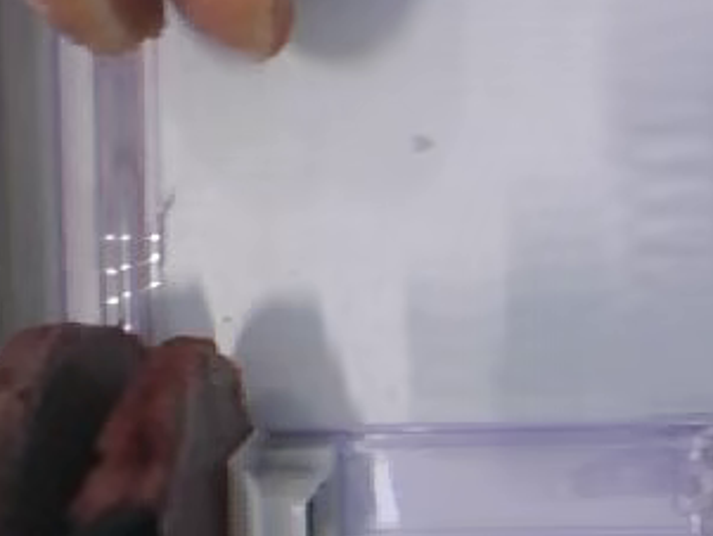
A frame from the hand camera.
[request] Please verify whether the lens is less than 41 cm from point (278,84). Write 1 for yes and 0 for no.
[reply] 1
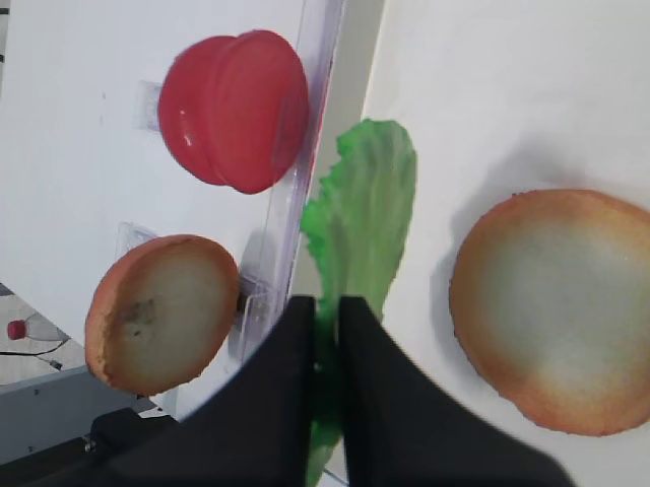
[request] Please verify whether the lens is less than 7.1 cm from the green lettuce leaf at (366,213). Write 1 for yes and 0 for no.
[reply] 0
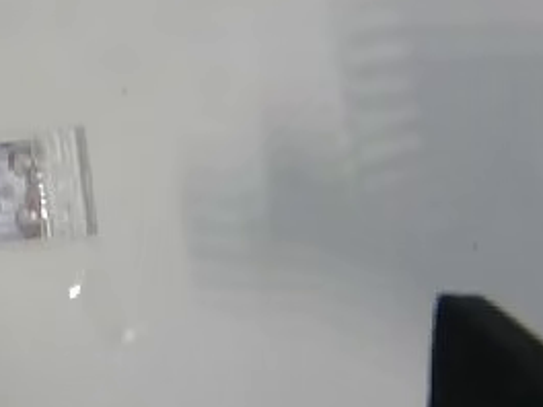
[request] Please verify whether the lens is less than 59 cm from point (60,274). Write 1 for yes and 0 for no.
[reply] 1
